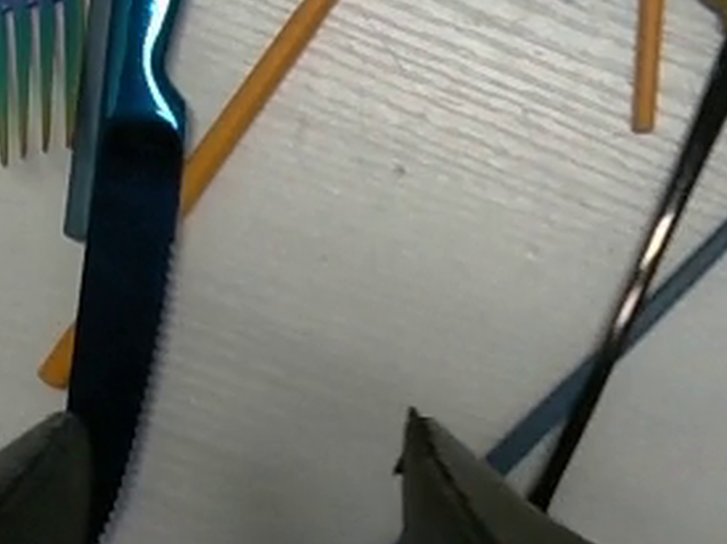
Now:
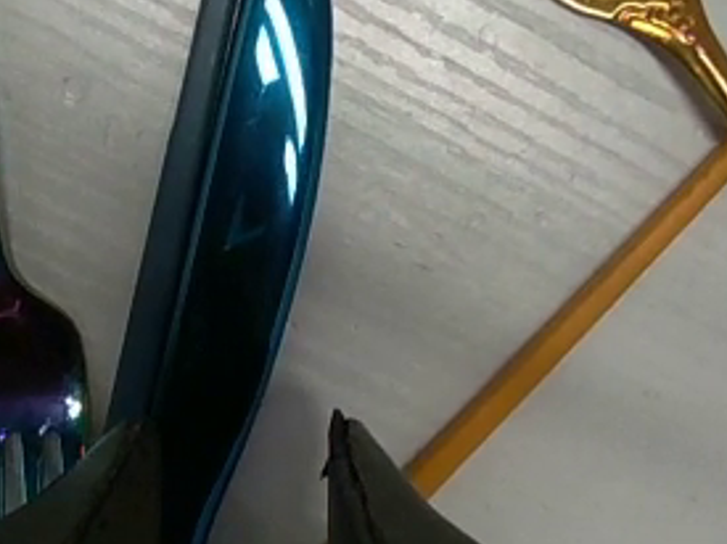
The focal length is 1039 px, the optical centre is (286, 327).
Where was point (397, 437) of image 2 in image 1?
out of view
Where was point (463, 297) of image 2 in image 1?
out of view
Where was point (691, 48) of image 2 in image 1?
out of view
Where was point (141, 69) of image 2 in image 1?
out of view
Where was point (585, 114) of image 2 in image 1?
out of view
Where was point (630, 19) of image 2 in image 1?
out of view
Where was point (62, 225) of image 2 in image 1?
out of view
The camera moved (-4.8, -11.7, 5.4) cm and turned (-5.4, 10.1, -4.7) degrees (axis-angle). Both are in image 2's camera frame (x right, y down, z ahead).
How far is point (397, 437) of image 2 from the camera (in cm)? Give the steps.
Same point in image 1: out of view, so can't triangulate
Depth by eye: about 16.5 cm
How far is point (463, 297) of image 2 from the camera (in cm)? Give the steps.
Same point in image 1: out of view, so can't triangulate
Depth by eye: about 16.1 cm
